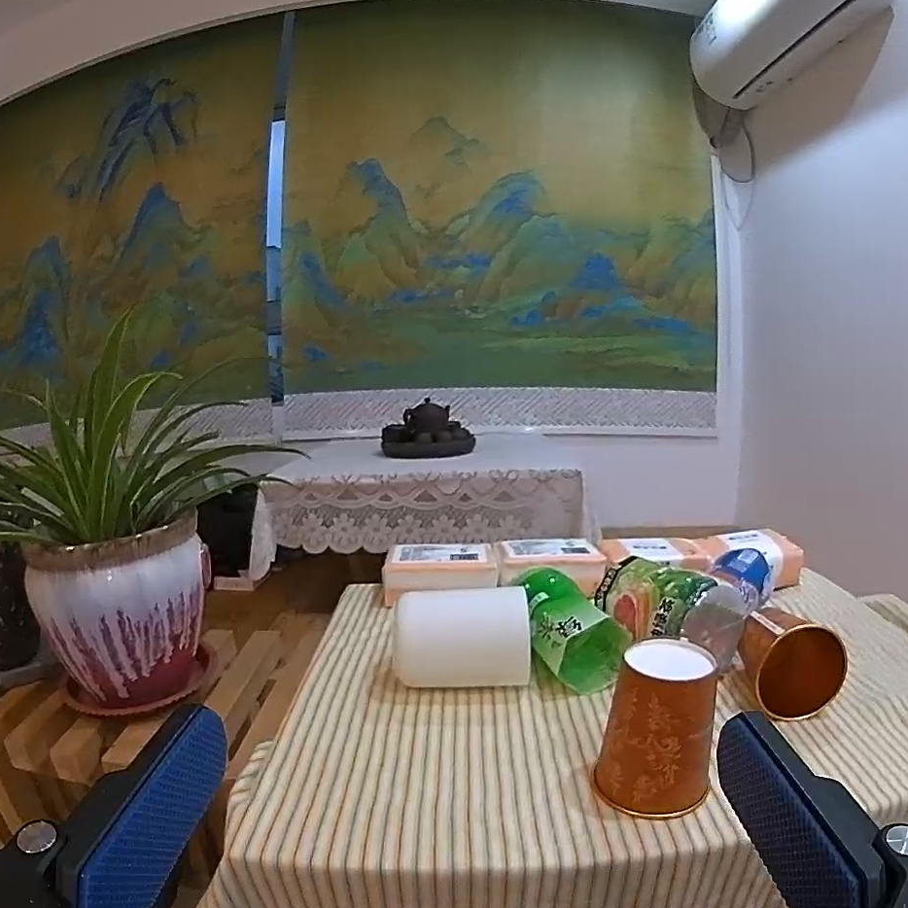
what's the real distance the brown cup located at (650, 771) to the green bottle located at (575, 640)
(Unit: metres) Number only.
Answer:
0.135
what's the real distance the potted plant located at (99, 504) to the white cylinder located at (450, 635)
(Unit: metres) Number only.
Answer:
0.285
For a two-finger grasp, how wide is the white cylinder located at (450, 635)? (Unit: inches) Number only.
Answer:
3.8
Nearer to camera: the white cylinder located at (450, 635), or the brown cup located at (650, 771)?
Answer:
brown cup
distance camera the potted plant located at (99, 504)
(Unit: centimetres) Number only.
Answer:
39.1
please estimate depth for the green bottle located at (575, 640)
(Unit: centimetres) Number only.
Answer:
42.1
